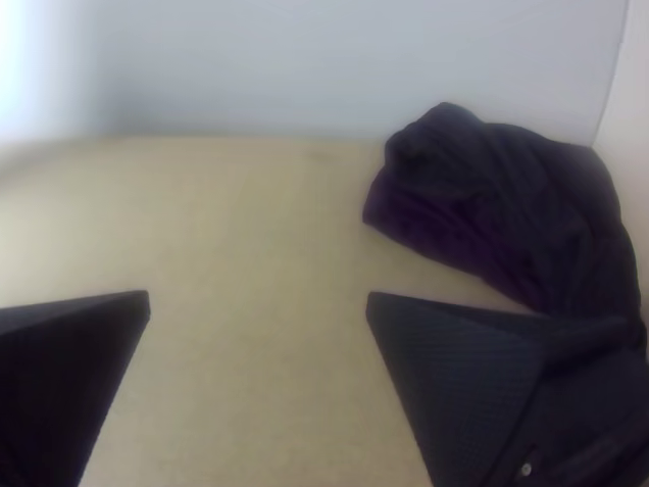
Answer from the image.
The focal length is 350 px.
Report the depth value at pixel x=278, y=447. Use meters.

Roughly 0.200 m from the viewpoint.

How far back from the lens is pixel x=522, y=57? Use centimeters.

Depth: 47.4 cm.

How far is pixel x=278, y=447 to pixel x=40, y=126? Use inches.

29.8 in

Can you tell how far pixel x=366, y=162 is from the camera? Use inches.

About 17.1 in.

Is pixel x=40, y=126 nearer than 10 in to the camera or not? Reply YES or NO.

NO.

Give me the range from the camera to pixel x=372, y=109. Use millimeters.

It's about 551 mm away.

